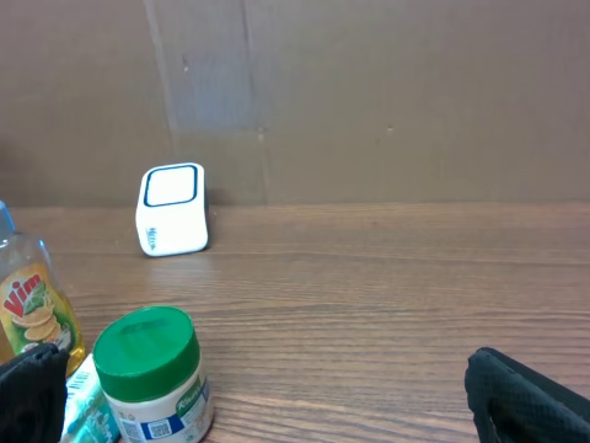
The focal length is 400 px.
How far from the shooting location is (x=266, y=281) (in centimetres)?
45.6

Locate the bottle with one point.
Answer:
(16,289)

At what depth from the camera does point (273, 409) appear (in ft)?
0.988

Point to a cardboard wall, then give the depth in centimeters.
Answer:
(380, 85), 55.3 centimeters

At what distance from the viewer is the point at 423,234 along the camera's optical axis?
525 millimetres

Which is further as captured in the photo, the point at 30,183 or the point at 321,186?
the point at 30,183

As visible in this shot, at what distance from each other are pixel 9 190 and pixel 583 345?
2.993 ft

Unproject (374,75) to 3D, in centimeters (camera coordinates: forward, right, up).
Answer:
(54.9, 10.8, 19.9)

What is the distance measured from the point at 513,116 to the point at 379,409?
1.441ft

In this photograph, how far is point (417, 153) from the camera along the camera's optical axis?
1.919 ft

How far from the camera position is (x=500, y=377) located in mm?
83

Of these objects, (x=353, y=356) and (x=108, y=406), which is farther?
(x=353, y=356)

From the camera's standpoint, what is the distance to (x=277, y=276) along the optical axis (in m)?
0.463

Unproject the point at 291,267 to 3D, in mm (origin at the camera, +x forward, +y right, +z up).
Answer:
(477, -4, -55)

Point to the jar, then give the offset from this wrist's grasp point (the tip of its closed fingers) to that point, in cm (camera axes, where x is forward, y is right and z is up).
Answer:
[149,377], offset (14.0, -8.3, -5.9)

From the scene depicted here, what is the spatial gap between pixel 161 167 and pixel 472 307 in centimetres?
43.9

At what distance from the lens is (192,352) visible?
256mm

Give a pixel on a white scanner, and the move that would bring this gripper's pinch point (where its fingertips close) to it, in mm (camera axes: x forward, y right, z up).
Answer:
(172, 211), offset (416, -154, 48)

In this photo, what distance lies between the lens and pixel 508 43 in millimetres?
509

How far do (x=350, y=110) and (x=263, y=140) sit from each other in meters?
0.139

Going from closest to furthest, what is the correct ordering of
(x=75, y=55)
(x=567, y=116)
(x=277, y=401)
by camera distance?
(x=277, y=401) → (x=567, y=116) → (x=75, y=55)
